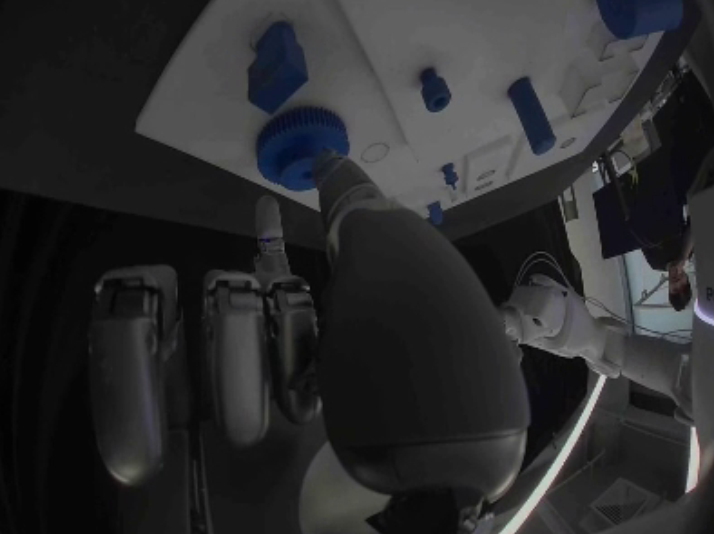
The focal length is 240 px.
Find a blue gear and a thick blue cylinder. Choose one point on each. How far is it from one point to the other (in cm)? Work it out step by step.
Blue gear: pixel (289, 145), depth ≈ 13.8 cm
Thick blue cylinder: pixel (521, 95), depth ≈ 10.9 cm
Offset across the image ≈ 14.3 cm
Depth offset = 13.8 - 10.9 = 2.9 cm
Total distance = √(offset across the image² + depth offset²) = √(14.3² + 2.9²) = 14.6 cm
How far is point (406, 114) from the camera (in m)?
0.132
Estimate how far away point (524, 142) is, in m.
0.192
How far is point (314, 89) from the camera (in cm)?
12.0
